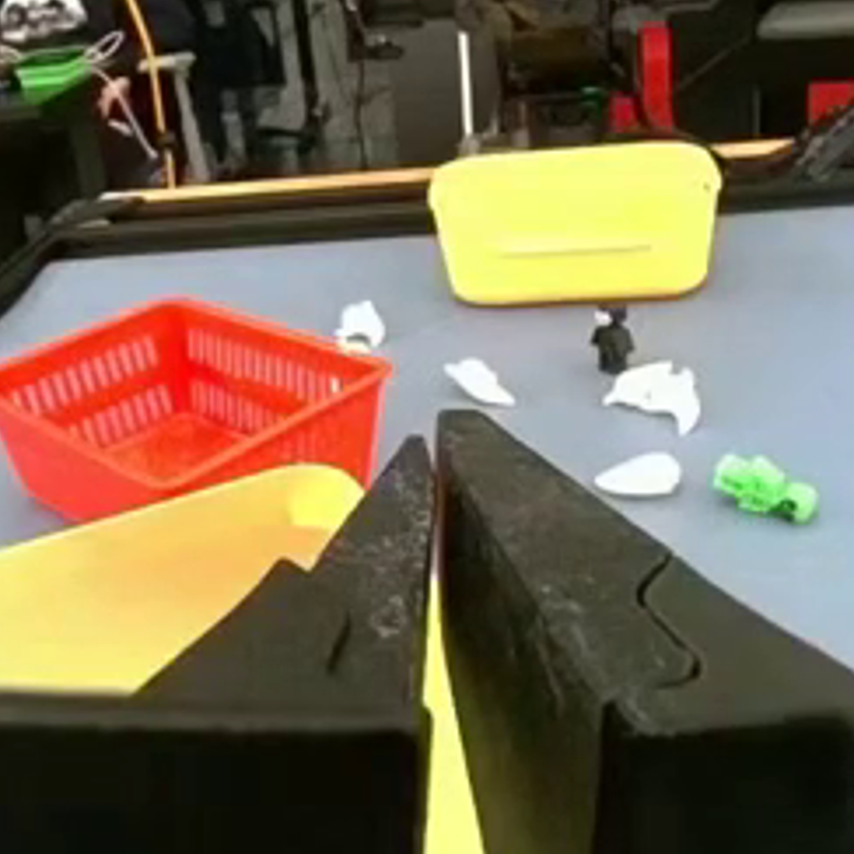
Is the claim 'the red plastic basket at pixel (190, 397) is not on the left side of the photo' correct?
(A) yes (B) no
B

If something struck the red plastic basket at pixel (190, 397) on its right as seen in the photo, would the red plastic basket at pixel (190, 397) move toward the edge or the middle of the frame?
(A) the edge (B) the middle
A

